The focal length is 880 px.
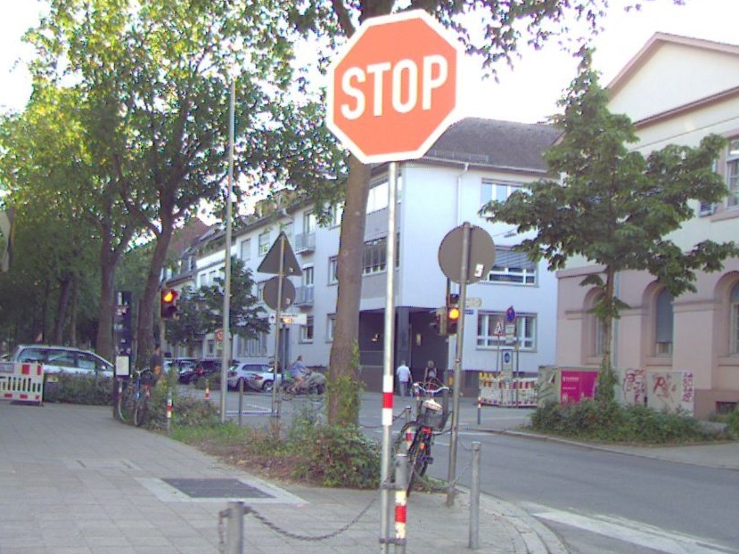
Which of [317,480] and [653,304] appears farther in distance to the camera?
[653,304]

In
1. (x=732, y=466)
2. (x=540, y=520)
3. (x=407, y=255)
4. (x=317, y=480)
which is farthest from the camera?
(x=407, y=255)

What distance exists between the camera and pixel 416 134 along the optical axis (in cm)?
562

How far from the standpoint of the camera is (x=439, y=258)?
9.40 meters

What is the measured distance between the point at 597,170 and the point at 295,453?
12.7m

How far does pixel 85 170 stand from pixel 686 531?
78.9 ft

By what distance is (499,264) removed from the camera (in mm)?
44506

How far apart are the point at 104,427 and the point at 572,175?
11997mm

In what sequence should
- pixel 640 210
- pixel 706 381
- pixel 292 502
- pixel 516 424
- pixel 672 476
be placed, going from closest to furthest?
pixel 292 502
pixel 672 476
pixel 640 210
pixel 516 424
pixel 706 381

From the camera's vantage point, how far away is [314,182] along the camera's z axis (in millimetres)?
25439

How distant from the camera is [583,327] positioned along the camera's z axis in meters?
30.5

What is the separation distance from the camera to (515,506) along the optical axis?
877cm

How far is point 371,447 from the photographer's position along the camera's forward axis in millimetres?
10561

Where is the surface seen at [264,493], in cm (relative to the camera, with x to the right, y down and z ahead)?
(-97, 190, 783)

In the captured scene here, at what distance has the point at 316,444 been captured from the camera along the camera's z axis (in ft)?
32.1

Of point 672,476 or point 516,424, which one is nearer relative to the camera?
point 672,476

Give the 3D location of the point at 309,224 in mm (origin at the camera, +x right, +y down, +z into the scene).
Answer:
(-3608, -2946, 51763)

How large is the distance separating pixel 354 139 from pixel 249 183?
22.6 metres

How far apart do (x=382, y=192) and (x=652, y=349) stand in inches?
748

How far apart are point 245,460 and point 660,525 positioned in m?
4.33

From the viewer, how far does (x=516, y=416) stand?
2243 centimetres

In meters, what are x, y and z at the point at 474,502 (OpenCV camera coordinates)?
(1.00, 2.10, 8.54)

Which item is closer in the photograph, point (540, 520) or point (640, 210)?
point (540, 520)
